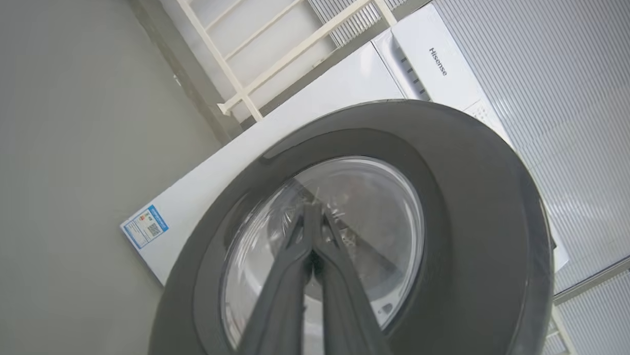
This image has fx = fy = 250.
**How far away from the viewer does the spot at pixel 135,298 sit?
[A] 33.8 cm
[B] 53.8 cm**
B

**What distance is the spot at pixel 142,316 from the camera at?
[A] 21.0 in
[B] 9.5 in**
A

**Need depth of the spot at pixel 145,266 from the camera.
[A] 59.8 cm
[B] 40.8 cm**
A

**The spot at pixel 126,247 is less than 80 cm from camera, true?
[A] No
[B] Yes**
B

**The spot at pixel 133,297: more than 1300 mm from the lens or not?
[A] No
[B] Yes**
A

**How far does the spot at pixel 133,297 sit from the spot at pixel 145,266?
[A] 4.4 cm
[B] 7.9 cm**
B

